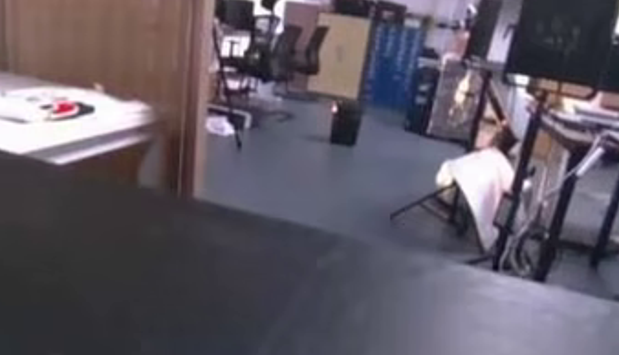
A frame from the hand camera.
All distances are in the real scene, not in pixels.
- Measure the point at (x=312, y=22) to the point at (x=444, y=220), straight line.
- about 4.10 meters
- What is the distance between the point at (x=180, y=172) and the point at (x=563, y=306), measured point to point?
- about 0.88 meters
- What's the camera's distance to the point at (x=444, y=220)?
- about 3.61 meters
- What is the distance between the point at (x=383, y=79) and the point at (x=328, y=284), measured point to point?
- about 7.04 meters
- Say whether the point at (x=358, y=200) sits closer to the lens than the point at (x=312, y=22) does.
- yes
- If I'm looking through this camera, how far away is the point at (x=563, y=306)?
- about 0.58 meters
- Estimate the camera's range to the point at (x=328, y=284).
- about 0.54 meters
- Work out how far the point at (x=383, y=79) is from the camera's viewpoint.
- about 7.42 meters
